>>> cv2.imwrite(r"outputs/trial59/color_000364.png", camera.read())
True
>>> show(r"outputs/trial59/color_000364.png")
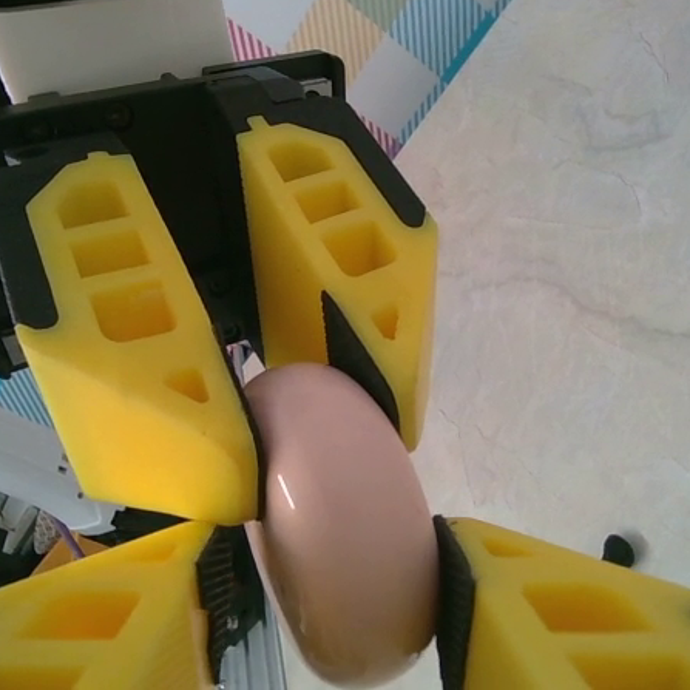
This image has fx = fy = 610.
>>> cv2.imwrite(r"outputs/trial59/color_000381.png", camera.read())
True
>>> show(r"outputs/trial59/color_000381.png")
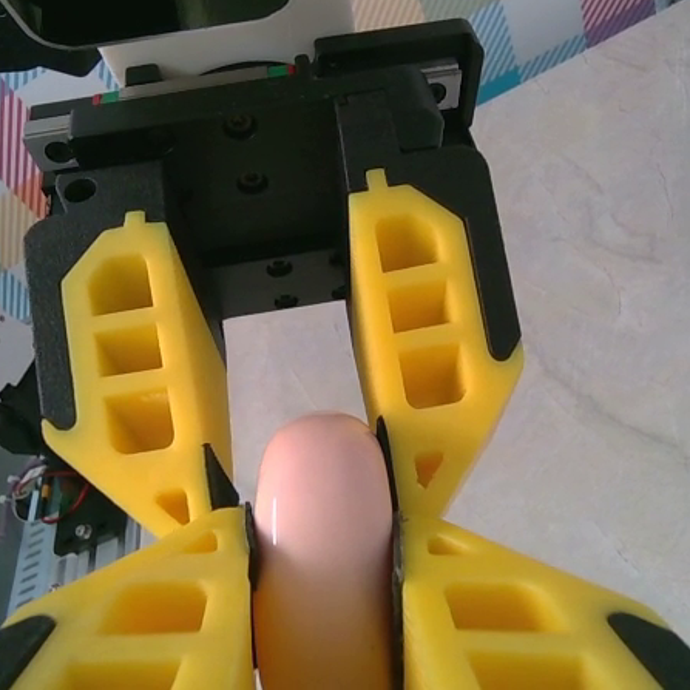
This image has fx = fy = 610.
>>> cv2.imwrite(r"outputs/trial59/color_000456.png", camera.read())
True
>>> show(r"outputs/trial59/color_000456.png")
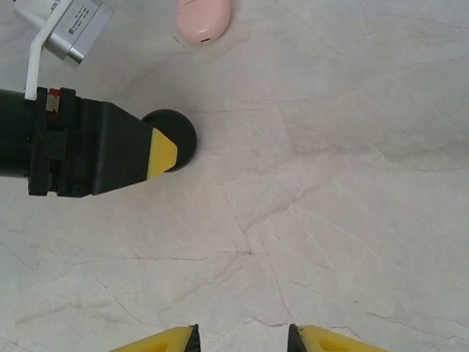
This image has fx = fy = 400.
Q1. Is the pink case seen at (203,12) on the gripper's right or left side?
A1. left

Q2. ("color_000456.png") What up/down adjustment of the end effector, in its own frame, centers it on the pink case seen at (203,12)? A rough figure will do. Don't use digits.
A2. up: sixty-seven millimetres

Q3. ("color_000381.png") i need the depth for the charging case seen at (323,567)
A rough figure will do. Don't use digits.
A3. seventy-seven millimetres

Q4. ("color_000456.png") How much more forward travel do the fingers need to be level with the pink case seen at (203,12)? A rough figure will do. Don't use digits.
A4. two hundred eighty-eight millimetres

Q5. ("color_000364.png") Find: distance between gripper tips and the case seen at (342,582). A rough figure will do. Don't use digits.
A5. seventeen millimetres

